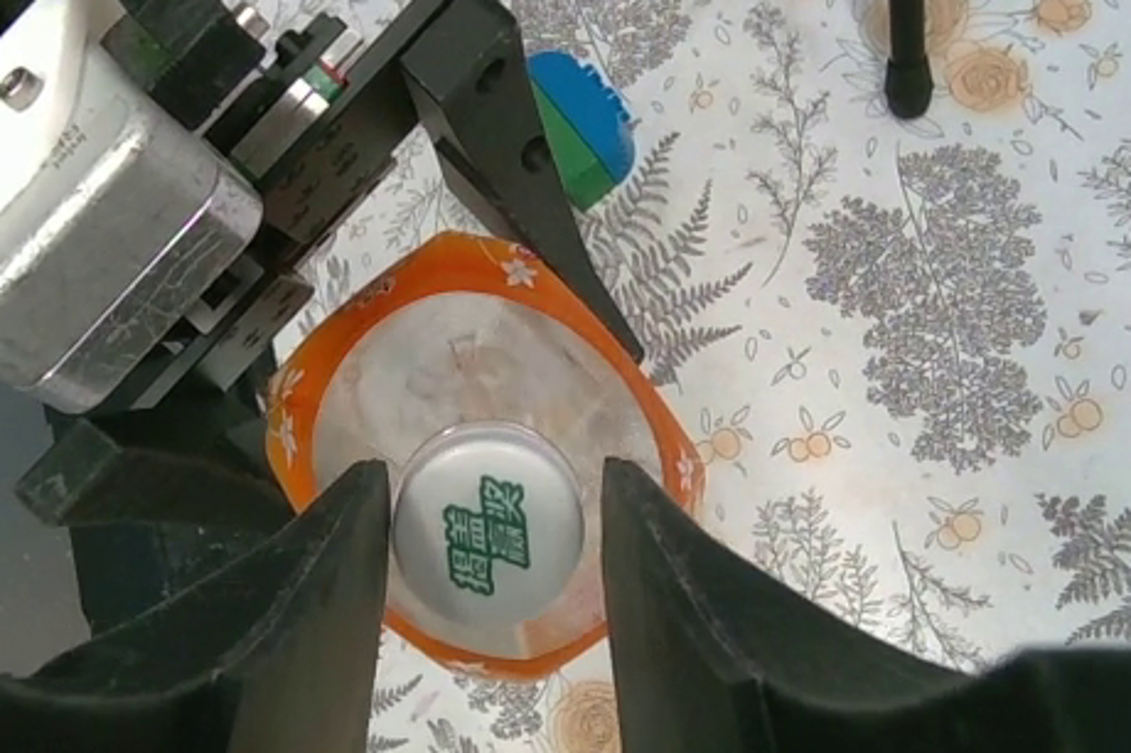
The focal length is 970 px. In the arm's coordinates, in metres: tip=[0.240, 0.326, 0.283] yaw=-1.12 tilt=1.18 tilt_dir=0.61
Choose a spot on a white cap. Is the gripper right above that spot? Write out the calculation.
White cap: at (490, 522)
Spot straight below the gripper: (495, 479)
Error right in the image: about 0.000 m
Error up in the image: about -0.008 m
Image right, in the arm's axes = (cos(yaw), sin(yaw)) = (cos(-1.12), sin(-1.12)) = (0.436, -0.900)
Image up, in the arm's axes = (-sin(yaw), cos(yaw)) = (0.900, 0.436)
Move = error right * image right + error up * image up = 0.000 * (0.436, -0.900) + (-0.008) * (0.900, 0.436) = (-0.007, -0.003) m
New position = tip + move = (0.240, 0.326) + (-0.007, -0.003) = (0.233, 0.323) m
Length of the move = sqrt((-0.007)^2 + (-0.003)^2) = 0.008 m
Lined up (within 0.02 m)? 0.008 < 0.02, so yes
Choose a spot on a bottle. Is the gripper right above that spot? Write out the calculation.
Bottle: at (463, 370)
Spot straight below the gripper: (495, 479)
Error right in the image: about -0.020 m
Error up in the image: about 0.027 m
Image right, in the arm's axes = (cos(yaw), sin(yaw)) = (cos(-1.12), sin(-1.12)) = (0.436, -0.900)
Image up, in the arm's axes = (-sin(yaw), cos(yaw)) = (0.900, 0.436)
Move = error right * image right + error up * image up = -0.020 * (0.436, -0.900) + 0.027 * (0.900, 0.436) = (0.016, 0.030) m
New position = tip + move = (0.240, 0.326) + (0.016, 0.030) = (0.256, 0.356) m
Length of the move = sqrt(0.016^2 + 0.030^2) = 0.034 m
Lined up (within 0.02 m)? 0.034 >= 0.02, so no
